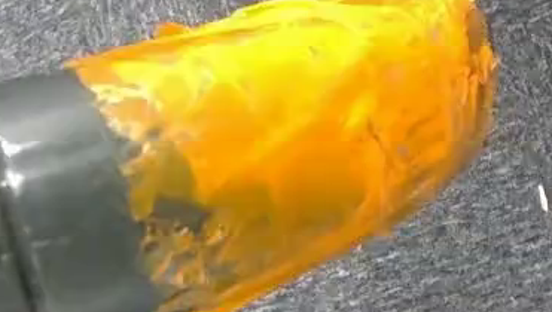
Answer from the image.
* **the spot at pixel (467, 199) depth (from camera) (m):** 0.585
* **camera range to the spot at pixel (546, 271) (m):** 0.546
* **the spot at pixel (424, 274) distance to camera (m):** 0.589
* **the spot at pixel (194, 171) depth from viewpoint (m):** 0.095
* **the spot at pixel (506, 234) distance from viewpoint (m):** 0.565
